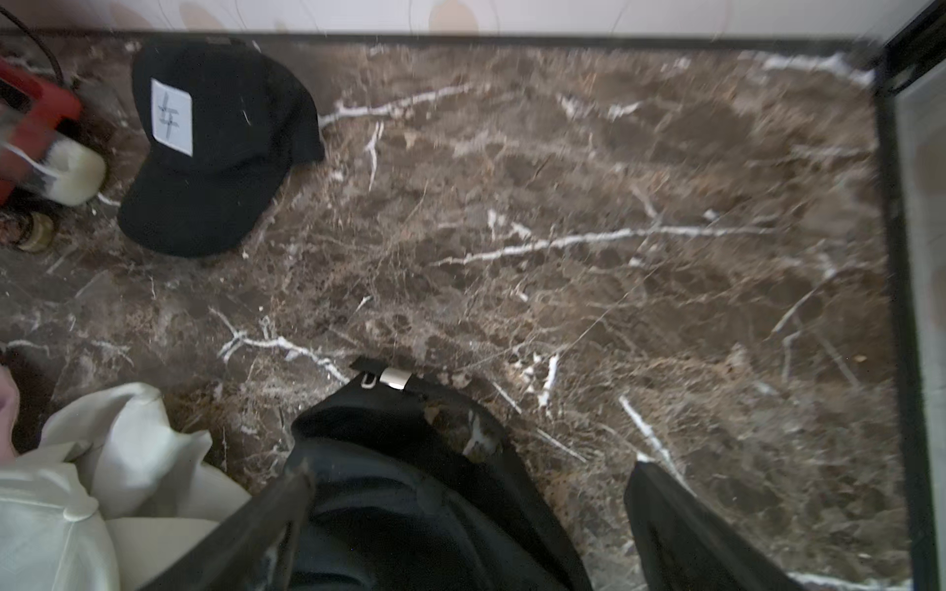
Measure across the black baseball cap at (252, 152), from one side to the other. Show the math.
Actual span ≈ 16.3 cm
Opposite edges: (150, 143), (322, 159)
Span in pixels = √((322 − 150)² + (159 − 143)²) = 173 px
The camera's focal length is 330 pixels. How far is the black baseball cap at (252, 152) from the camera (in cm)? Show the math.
Depth = focal length × actual span / span in pixels = 330 × 16.3 / 173 = 31.1 cm
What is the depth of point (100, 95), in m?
0.408
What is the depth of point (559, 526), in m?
0.216
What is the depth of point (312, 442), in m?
0.211
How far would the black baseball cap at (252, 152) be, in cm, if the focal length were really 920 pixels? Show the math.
Depth = focal length × actual span / span in pixels = 920 × 16.3 / 173 = 86.7 cm
